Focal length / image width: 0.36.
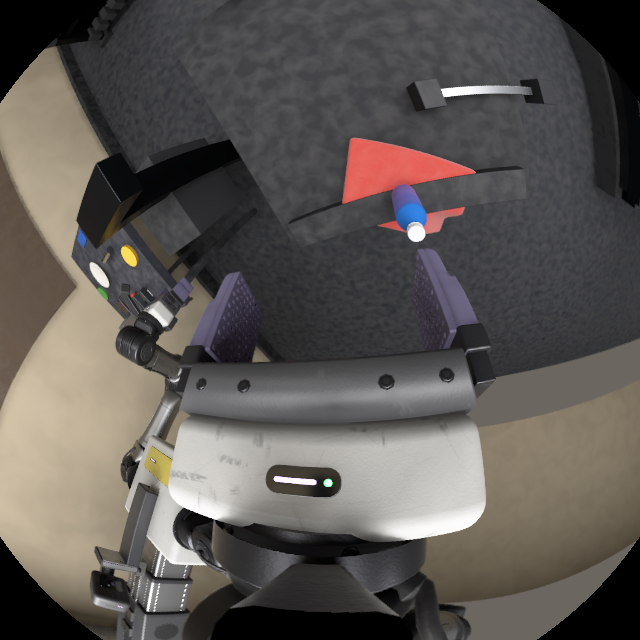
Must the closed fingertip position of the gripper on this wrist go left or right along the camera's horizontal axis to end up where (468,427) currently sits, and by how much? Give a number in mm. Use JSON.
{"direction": "right", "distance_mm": 32}

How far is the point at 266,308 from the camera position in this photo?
6.261ft

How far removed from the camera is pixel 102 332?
3.100 ft

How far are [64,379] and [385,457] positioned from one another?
155.0 centimetres

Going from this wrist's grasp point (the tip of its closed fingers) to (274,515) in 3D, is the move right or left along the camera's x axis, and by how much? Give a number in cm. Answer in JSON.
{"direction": "left", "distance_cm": 1.7}

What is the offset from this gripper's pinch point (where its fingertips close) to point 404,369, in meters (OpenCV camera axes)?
(0.018, 0.034, -0.068)

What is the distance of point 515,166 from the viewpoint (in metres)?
0.372

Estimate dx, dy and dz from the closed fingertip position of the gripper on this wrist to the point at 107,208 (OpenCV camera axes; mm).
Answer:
(-395, -184, 134)

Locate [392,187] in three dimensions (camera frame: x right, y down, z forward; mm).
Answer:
(188, -344, 518)

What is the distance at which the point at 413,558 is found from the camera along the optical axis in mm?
32

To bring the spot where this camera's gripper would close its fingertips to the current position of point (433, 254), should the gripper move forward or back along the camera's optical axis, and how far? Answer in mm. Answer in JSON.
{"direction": "back", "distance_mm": 29}

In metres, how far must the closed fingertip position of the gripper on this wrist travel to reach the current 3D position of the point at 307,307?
1.673

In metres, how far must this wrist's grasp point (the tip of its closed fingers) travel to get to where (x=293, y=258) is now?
1.414

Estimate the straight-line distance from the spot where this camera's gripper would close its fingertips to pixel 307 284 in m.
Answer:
1.514

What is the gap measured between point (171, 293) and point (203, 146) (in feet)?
2.041

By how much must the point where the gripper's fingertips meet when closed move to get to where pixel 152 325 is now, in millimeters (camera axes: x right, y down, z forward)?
(-362, 32, 277)

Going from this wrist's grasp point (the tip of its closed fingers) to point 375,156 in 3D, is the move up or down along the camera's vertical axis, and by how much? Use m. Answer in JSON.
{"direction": "up", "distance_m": 0.384}

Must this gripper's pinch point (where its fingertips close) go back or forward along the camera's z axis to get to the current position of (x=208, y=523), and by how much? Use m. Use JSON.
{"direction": "forward", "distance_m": 0.154}

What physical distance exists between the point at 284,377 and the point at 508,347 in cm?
233.1

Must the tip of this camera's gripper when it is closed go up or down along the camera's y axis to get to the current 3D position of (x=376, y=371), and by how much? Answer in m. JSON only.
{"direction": "down", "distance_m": 0.035}
